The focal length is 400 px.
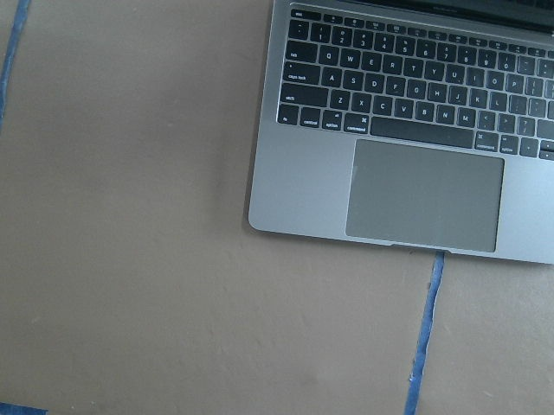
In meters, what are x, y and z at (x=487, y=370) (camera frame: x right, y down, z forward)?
(0.189, 0.145, 0.362)

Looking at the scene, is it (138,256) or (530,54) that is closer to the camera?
(138,256)

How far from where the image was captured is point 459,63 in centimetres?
36.3

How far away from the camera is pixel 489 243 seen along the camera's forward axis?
361 mm

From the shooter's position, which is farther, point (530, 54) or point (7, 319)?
point (530, 54)

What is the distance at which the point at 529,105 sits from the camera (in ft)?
1.203

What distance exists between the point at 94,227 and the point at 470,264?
0.331 meters

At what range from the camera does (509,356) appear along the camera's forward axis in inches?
14.31

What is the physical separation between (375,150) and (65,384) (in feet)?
1.079

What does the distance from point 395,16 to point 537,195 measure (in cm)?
20.6

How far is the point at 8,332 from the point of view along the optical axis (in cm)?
33.1

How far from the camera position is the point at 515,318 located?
0.365m

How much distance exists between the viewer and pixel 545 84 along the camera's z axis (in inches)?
14.48

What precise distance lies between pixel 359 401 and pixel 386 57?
0.304 m

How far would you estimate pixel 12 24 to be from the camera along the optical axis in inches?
13.29

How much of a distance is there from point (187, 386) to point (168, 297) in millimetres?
76

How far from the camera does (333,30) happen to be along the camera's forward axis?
1.160ft

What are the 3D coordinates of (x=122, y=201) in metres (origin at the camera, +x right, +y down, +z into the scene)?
(-0.131, -0.007, 0.341)

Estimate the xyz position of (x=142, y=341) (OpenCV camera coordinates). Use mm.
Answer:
(-114, 111, 339)

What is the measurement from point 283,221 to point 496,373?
9.34 inches
